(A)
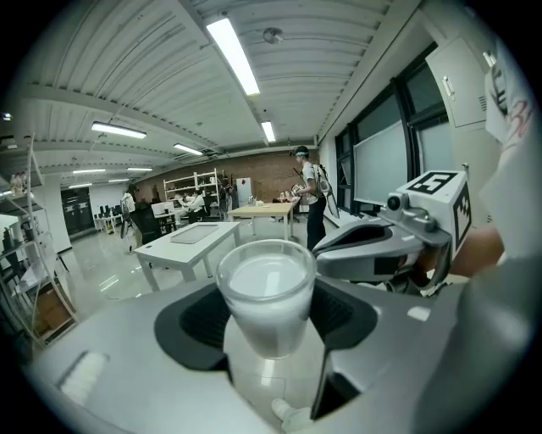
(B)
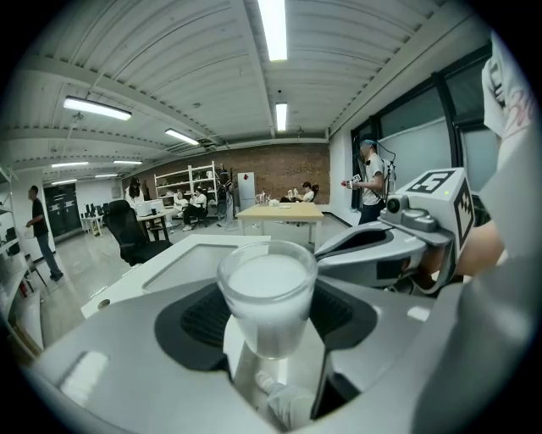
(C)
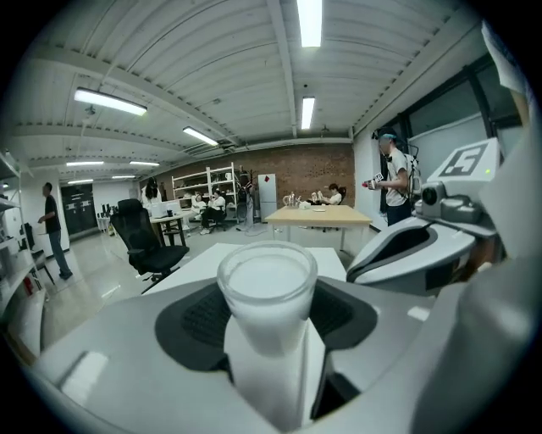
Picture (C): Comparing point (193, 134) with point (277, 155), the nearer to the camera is point (193, 134).
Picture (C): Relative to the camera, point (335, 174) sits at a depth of 11 feet.
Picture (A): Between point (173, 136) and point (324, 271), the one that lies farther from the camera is point (173, 136).
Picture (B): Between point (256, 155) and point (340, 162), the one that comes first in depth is point (340, 162).
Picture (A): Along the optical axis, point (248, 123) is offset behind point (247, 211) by 3 feet.
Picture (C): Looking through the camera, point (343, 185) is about 11 feet away.
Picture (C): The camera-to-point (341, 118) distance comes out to 8 feet.
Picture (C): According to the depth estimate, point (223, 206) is 10 feet from the camera.
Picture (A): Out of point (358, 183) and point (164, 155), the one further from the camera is point (164, 155).
